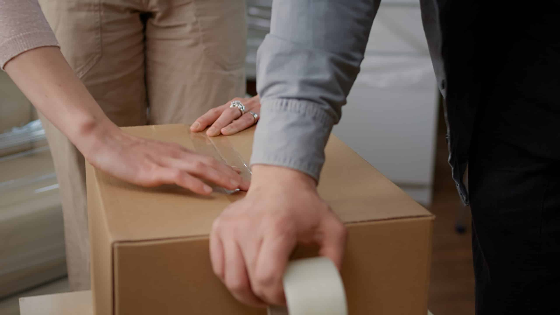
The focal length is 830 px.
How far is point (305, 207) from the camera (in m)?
0.912
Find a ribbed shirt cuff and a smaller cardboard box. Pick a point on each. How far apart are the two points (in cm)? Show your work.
Ribbed shirt cuff: pixel (292, 135), depth ~ 95.0 cm
Smaller cardboard box: pixel (182, 225), depth ~ 99.2 cm
Difference in the image plane ~ 16.9 cm
Depth difference = 99.2 - 95.0 = 4.2 cm
Distance = sqrt(difference in the image plane**2 + depth difference**2) = sqrt(16.9**2 + 4.2**2) = 17.4 cm
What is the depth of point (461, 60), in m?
1.118
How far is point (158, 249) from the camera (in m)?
0.952
